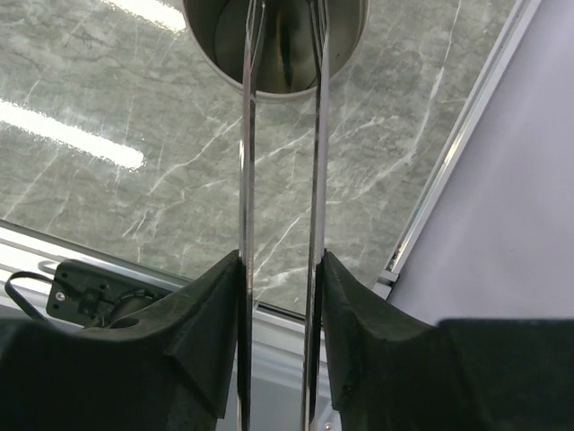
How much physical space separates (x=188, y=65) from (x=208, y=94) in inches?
1.26

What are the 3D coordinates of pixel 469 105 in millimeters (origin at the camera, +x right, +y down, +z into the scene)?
(187, -115, 372)

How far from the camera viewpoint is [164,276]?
1.292 feet

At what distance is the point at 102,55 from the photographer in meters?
0.327

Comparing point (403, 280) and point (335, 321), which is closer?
point (335, 321)

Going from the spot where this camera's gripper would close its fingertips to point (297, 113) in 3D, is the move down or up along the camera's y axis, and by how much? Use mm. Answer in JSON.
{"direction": "up", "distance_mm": 120}

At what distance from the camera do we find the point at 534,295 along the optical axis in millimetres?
278

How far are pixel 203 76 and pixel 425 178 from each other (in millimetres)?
256

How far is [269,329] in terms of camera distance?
0.424m

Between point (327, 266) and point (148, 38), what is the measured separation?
0.311 m

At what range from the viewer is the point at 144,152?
355 millimetres

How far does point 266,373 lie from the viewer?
439 millimetres

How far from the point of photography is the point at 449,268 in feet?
1.271

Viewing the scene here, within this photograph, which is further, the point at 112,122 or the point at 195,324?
the point at 112,122

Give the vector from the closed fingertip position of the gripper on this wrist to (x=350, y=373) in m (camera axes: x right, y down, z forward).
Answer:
(0.016, 0.013, -0.080)

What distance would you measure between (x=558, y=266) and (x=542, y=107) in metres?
0.165

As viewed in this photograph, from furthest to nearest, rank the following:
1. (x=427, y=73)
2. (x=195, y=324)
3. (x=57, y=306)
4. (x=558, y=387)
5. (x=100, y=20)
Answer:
(x=57, y=306)
(x=427, y=73)
(x=100, y=20)
(x=195, y=324)
(x=558, y=387)

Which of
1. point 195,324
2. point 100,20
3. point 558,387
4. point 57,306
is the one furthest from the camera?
point 57,306

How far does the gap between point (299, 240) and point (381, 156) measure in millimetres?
128

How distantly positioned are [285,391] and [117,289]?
9.66 inches

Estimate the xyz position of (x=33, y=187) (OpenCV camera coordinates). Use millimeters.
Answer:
(-264, -27, 354)

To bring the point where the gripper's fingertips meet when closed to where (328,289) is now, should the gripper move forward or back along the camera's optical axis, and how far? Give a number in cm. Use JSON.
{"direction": "back", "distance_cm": 3.7}

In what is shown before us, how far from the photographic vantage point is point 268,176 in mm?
373

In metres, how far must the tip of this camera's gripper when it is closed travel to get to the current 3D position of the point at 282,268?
0.259

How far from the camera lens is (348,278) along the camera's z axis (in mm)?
109

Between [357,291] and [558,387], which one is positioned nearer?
[558,387]

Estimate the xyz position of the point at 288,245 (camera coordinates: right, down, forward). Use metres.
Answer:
(-0.006, 0.036, 0.397)
